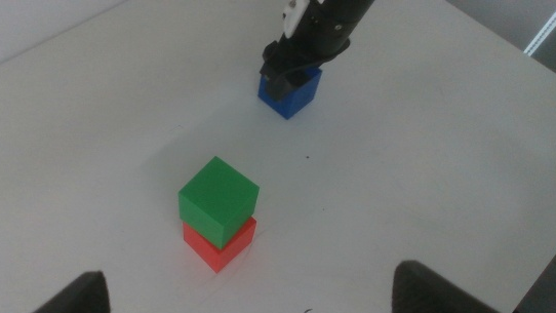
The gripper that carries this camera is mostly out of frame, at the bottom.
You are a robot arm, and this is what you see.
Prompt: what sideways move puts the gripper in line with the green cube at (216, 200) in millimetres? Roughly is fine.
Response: Left: 22 mm

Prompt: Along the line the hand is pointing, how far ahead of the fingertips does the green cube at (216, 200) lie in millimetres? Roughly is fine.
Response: 247 mm

